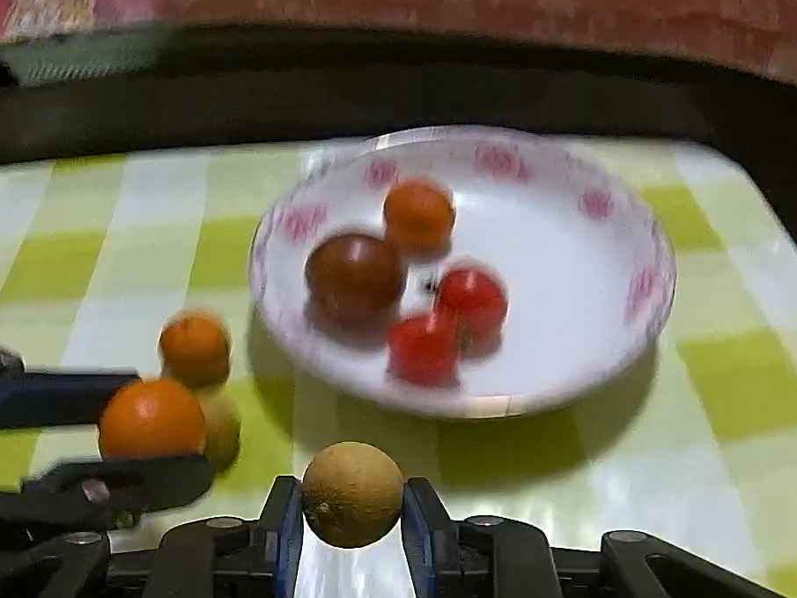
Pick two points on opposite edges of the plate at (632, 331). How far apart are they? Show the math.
Physical span ≈ 17.9 cm
Edges: (249, 273), (675, 273)
Span in the image = 675 − 249 = 426 px
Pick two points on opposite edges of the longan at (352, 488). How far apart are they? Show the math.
Physical span ≈ 2.5 cm
Edges: (345, 549), (358, 442)
Span in the image = √((358 − 345)² + (549 − 442)²) = 108 px
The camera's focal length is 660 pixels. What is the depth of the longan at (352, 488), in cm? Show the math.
Depth = focal length × physical span / span in the image = 660 × 2.5 / 108 = 15.3 cm
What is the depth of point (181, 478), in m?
0.170
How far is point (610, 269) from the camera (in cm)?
28.0
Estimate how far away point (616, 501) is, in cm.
21.9
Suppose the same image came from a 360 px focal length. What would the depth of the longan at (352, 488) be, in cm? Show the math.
Depth = focal length × physical span / span in the image = 360 × 2.5 / 108 = 8.3 cm
